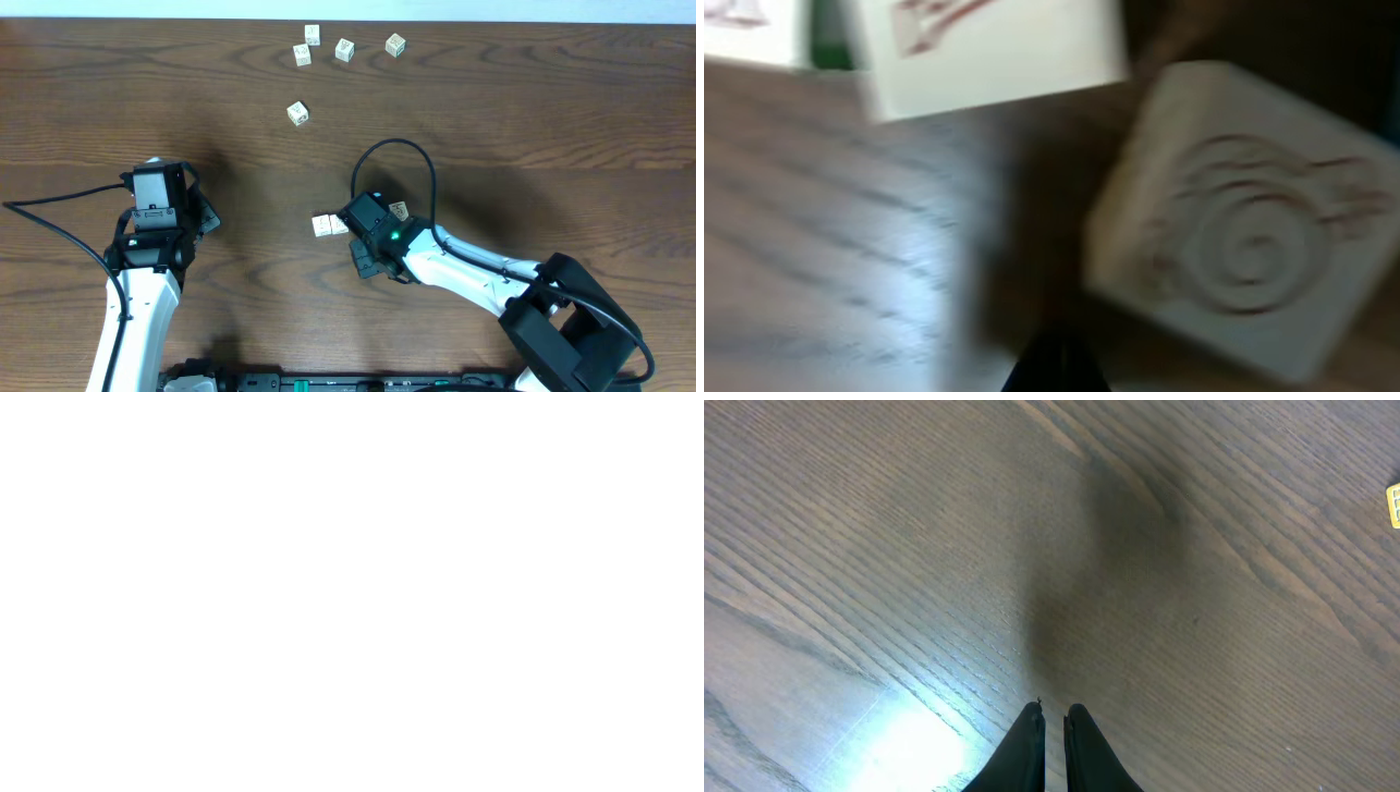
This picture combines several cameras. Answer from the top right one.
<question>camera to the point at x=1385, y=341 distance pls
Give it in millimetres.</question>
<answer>92 mm.</answer>
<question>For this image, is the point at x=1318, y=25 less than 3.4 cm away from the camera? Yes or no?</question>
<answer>No.</answer>
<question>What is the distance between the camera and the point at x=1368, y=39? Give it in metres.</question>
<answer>0.081 m.</answer>
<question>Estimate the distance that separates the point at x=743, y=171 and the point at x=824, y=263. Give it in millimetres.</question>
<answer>23 mm.</answer>
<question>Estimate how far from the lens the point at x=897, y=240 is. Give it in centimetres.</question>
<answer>9.4 cm.</answer>
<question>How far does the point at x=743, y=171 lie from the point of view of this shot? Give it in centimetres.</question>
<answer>9.4 cm.</answer>
